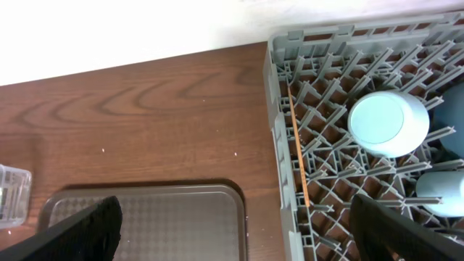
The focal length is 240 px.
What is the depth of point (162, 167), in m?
0.492
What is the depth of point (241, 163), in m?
0.479
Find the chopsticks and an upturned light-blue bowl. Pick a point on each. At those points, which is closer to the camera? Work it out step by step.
Chopsticks: pixel (299, 148), depth ~ 45.2 cm
Upturned light-blue bowl: pixel (380, 122), depth ~ 37.7 cm
Depths: 37.7 < 45.2
Answer: upturned light-blue bowl
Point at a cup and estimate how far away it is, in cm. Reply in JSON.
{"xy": [438, 190], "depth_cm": 36.4}
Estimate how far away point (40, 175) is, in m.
0.509
